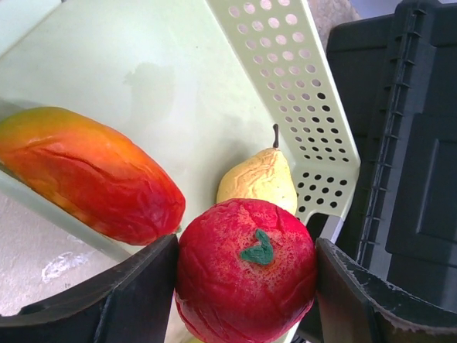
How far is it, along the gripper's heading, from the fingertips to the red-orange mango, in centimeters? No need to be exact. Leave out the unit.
3
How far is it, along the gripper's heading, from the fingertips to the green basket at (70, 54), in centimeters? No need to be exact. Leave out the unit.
11
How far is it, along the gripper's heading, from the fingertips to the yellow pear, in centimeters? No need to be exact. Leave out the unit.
11
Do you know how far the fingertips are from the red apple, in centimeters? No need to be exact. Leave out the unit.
3
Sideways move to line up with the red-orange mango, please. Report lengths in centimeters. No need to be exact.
left by 8
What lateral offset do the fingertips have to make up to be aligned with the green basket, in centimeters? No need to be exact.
left by 11
